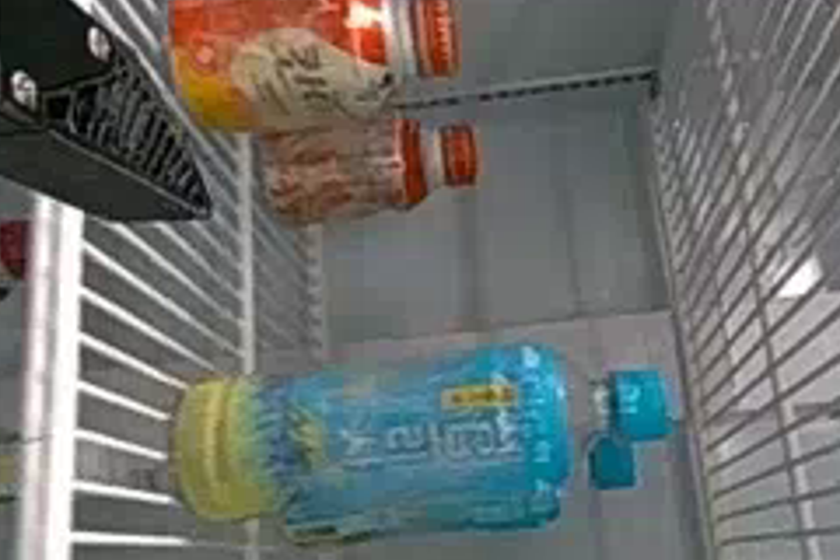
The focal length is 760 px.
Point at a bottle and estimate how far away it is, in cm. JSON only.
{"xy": [295, 57], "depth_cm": 33.5}
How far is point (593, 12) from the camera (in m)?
0.53
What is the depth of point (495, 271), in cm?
61.7
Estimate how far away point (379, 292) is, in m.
0.62
